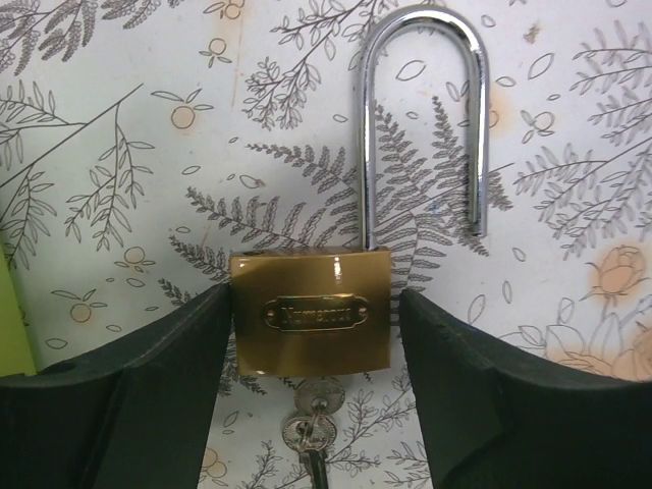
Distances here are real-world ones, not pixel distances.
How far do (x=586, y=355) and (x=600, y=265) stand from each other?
0.036 metres

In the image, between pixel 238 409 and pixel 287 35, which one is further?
pixel 238 409

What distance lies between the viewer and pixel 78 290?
6.21 inches

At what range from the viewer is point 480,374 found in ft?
0.246

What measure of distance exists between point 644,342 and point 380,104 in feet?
0.453

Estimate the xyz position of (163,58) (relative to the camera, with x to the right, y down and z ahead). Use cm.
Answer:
(-5.5, -6.8, 14.1)

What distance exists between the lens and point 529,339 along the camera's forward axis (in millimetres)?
156

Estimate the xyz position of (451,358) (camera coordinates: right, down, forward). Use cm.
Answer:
(3.0, 2.5, 9.1)

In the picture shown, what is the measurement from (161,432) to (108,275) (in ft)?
0.300

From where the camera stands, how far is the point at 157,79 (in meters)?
0.143

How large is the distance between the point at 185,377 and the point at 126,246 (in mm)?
76

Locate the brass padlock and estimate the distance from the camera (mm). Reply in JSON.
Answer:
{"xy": [310, 325], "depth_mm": 138}

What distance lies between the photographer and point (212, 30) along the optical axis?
0.457 ft

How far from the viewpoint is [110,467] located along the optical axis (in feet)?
0.220

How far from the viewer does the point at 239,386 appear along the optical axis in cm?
16.3

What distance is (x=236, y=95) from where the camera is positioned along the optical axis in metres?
0.143

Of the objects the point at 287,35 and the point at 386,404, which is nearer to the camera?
the point at 287,35

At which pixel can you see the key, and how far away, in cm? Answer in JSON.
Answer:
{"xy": [308, 433], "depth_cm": 16.4}
